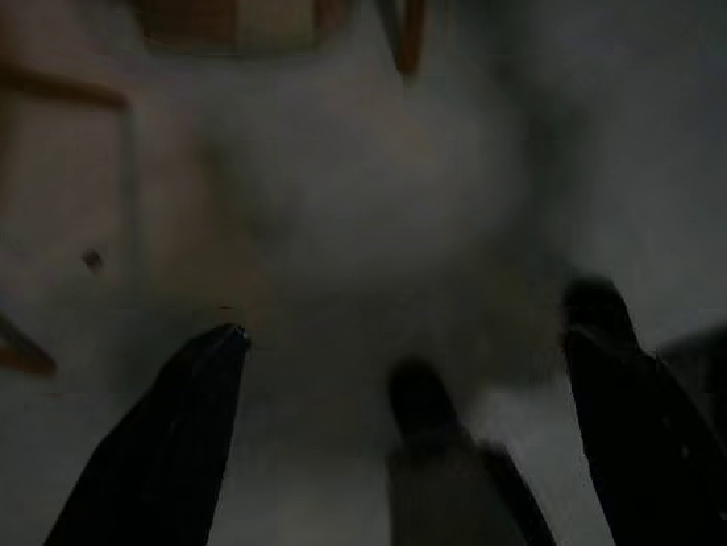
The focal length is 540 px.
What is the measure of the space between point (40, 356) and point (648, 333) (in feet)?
2.418

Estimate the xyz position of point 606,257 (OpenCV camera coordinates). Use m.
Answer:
(0.292, -0.018, 0.639)

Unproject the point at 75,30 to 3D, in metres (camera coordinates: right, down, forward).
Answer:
(-0.388, -0.326, 0.724)

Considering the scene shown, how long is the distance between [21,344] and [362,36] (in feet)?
1.848

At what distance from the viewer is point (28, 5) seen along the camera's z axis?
0.739 m

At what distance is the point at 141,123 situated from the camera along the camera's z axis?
2.259 feet

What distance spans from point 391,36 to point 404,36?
5.7 centimetres

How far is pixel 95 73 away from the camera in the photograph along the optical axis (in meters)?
0.708

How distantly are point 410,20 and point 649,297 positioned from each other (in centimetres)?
42.3

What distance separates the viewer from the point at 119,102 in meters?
0.697

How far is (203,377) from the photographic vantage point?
0.086 m

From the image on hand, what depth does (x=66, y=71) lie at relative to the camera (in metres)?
0.715

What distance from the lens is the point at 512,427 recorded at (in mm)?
631

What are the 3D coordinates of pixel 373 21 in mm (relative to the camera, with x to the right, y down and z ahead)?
(12, -304, 651)

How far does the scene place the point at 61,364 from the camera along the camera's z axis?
25.52 inches

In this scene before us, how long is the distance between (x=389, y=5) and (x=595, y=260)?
39.5 cm

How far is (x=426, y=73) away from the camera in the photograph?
657mm
